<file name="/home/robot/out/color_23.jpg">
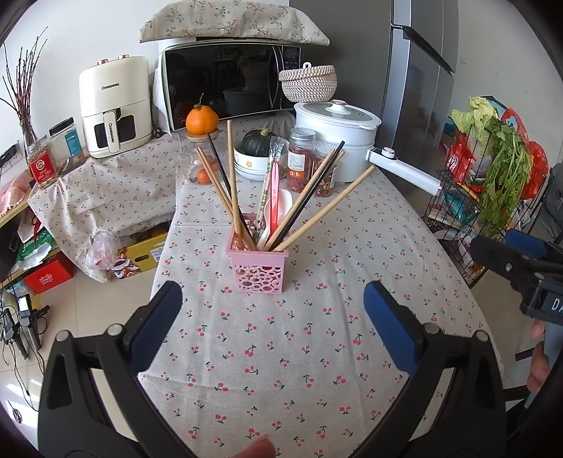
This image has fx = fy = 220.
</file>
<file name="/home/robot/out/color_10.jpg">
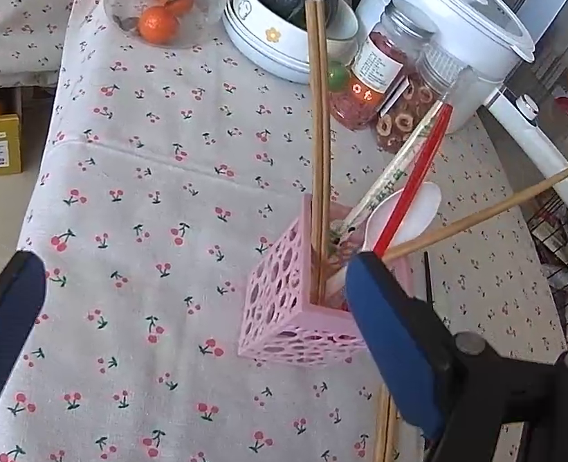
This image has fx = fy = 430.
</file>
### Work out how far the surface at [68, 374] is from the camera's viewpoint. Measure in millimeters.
226 mm.

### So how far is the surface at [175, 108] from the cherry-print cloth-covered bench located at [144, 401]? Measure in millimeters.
253 mm.

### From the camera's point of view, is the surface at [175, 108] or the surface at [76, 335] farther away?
The surface at [175, 108].

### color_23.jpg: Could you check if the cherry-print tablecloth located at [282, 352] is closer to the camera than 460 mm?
Yes.

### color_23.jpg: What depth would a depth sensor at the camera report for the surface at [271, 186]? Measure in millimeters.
277 mm.

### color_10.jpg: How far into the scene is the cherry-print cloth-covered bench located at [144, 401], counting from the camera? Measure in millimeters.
241 mm.

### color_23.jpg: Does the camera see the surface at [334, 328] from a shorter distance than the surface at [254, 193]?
Yes.

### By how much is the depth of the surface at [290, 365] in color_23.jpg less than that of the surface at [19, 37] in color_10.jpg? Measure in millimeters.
200 mm.

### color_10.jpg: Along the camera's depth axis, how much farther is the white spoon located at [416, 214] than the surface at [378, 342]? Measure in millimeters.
151 mm.

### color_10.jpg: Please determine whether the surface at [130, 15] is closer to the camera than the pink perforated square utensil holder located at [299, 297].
No.

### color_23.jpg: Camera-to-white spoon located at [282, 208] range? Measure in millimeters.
287 mm.

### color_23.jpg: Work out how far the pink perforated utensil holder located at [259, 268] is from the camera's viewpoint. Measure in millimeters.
282 mm.

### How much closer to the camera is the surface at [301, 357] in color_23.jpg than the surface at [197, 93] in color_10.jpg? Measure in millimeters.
145 mm.

